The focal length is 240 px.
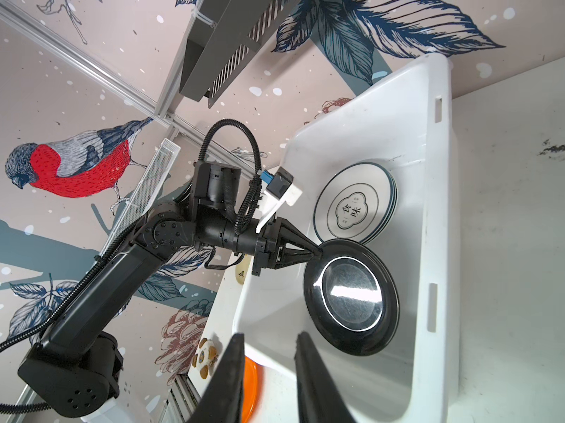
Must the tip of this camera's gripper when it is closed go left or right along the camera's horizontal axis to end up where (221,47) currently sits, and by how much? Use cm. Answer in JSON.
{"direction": "left", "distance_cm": 7.7}

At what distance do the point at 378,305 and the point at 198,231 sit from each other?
27.4 cm

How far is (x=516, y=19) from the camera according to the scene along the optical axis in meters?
0.340

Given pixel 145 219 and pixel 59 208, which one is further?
pixel 59 208

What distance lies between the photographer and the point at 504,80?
39.8cm

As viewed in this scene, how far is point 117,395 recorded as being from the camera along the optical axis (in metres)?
0.358

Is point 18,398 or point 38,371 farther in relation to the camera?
point 18,398

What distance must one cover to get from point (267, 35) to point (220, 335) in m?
0.693

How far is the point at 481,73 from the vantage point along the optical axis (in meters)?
0.407

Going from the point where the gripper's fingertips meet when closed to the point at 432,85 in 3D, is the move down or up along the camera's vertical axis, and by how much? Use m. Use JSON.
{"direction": "up", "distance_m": 0.196}

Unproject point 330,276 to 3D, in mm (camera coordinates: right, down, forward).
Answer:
(74, 95, 381)

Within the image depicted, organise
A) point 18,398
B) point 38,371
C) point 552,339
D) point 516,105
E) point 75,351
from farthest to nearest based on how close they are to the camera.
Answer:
point 18,398, point 516,105, point 75,351, point 38,371, point 552,339

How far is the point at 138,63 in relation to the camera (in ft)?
2.091

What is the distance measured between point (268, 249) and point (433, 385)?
219mm

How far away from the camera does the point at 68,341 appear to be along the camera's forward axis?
0.316 m

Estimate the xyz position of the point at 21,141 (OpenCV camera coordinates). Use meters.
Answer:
(-0.692, -0.174, 0.590)

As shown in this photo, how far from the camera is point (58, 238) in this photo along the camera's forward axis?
0.629 metres

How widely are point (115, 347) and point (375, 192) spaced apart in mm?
536

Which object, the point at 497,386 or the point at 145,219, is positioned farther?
the point at 145,219

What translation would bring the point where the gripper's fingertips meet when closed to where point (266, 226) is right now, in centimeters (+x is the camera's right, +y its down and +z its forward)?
(-2.0, -2.7, 27.2)

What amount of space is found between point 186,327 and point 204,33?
81.6 cm

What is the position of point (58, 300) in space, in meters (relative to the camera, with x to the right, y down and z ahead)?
(-0.616, 0.229, 0.621)

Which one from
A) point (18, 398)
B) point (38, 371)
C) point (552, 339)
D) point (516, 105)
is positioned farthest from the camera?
point (18, 398)

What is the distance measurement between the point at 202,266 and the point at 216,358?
1.001ft

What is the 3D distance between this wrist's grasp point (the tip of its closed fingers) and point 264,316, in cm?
37.0

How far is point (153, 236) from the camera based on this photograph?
323mm

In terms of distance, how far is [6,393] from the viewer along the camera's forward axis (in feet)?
1.806
